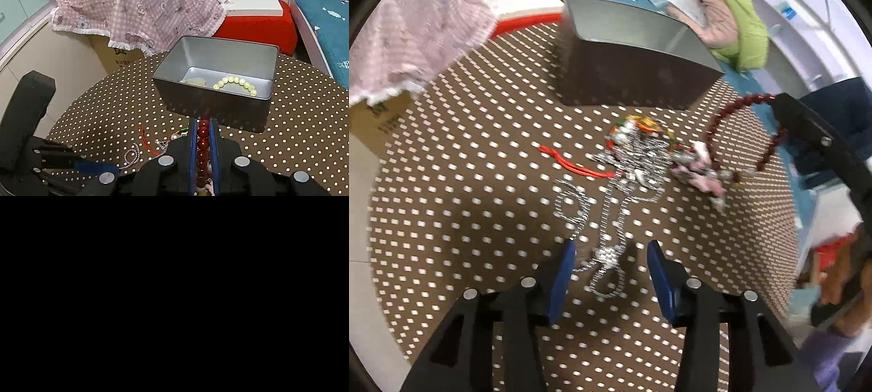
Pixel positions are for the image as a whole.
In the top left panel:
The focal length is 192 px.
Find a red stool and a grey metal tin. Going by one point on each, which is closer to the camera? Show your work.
Red stool: at (257, 27), depth ≈ 115.9 cm
Grey metal tin: at (259, 60), depth ≈ 26.2 cm
Depths: 26.2 < 115.9
Closer to the camera: grey metal tin
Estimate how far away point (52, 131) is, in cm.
26.8
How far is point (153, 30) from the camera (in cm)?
79.1
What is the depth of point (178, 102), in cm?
24.4
